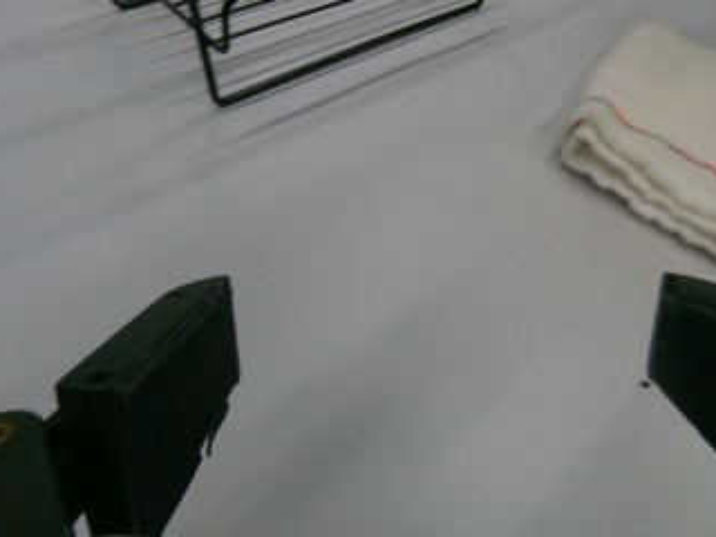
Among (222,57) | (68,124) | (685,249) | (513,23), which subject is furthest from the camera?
(513,23)

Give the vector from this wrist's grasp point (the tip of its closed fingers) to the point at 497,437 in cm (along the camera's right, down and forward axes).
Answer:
(2.8, 4.7, 4.2)

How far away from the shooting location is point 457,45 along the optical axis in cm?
29.1

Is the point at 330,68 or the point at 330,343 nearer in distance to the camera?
the point at 330,343

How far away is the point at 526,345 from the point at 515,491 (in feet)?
0.17

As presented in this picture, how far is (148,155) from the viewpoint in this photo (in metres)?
0.22

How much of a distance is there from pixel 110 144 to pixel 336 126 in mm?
102

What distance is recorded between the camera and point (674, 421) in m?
0.16

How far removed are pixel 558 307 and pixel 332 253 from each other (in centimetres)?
9.1

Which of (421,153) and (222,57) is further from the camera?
(222,57)

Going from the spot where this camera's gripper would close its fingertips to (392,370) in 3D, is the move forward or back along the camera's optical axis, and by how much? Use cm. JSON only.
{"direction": "forward", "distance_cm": 5.4}

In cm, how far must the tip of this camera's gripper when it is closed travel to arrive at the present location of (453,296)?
7.6

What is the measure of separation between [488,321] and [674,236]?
0.349 ft

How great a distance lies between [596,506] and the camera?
5.66 inches

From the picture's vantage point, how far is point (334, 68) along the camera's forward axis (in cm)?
26.8

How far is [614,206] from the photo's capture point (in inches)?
8.65

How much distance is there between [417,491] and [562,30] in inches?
12.04

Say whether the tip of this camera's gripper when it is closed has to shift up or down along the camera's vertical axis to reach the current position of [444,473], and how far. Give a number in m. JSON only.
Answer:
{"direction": "down", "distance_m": 0.056}

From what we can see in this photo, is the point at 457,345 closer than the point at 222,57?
Yes

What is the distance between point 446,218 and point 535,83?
0.12m

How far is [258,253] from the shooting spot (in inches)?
7.57

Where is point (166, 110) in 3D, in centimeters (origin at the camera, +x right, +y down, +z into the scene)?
(-9.1, -7.5, 23.8)

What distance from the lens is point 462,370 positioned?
6.62 inches

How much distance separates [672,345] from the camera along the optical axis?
8.1 centimetres

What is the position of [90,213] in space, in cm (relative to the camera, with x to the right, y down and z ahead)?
(-10.5, -2.2, 19.9)

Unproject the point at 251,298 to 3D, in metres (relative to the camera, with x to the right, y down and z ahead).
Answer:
(-0.038, 0.011, 0.181)

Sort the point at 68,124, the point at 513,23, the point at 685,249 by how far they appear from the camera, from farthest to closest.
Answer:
the point at 513,23, the point at 68,124, the point at 685,249
